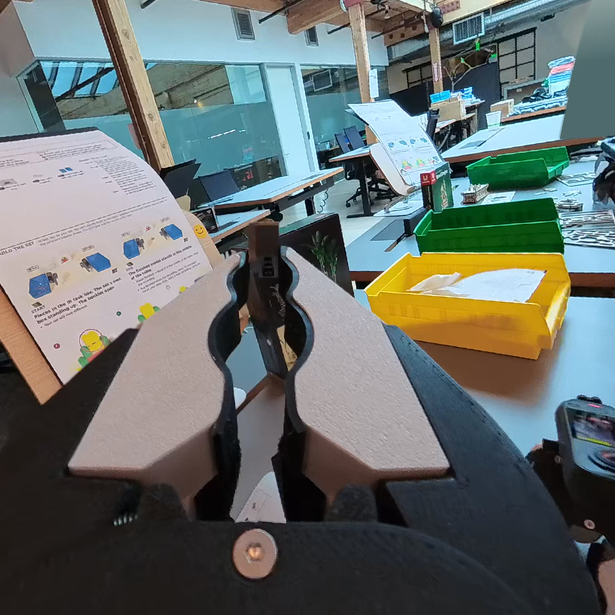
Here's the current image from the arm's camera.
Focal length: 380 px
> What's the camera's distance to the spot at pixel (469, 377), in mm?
around 628 mm
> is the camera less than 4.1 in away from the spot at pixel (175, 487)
yes
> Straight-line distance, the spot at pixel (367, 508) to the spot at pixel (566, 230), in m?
around 1.200 m
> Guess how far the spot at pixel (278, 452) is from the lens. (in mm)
around 510 mm
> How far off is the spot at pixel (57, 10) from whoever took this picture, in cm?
around 338.3 cm
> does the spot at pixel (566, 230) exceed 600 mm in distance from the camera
yes
